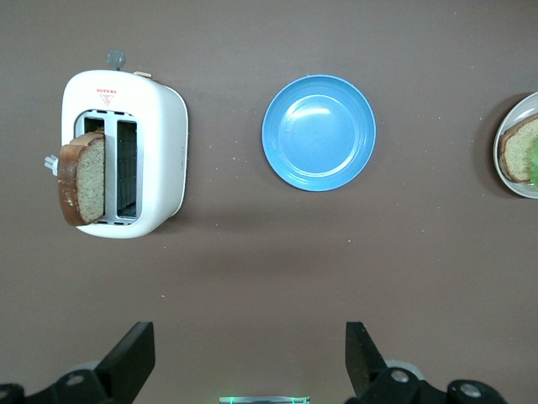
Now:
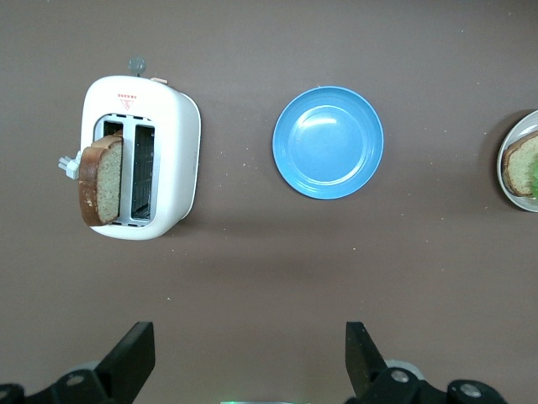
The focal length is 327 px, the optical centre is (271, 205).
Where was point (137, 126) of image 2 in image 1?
[119, 122]
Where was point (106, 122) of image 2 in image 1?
[86, 118]
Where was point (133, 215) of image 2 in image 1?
[119, 213]
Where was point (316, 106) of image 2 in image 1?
[305, 96]
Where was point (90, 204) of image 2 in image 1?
[70, 204]
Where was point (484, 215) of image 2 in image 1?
[481, 203]
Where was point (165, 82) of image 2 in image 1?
[148, 76]
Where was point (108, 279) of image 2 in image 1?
[100, 279]
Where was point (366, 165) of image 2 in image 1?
[358, 155]
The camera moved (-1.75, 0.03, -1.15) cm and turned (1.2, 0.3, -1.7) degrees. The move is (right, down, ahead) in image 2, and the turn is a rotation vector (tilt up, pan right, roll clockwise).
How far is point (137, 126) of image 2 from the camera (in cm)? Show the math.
In image 1: (119, 122)
Lens distortion: small
With the camera's turn undone = (119, 122) rotated by (-1.2, -0.3, 1.7) degrees = (120, 125)
Parallax in x = 120 - 137 = -17 px
Pixels from centre = 120 - 271 = -151 px
Depth = (focal length * move right - pixels from centre * move ahead) / parallax = (327 * (-1.75) - (-151) * (-1.15)) / (-17) = (-572.25 - 173.65) / (-17) = -745.9 / (-17) = 43.9 cm
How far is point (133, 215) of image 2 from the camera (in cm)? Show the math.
In image 1: (119, 213)
Lens distortion: small
With the camera's turn undone = (119, 213) rotated by (-1.2, -0.3, 1.7) degrees = (117, 215)
Parallax in x = 117 - 133 = -16 px
Pixels from centre = 117 - 271 = -154 px
Depth = (focal length * move right - pixels from centre * move ahead) / parallax = (327 * (-1.75) - (-154) * (-1.15)) / (-16) = (-572.25 - 177.1) / (-16) = -749.35 / (-16) = 46.8 cm
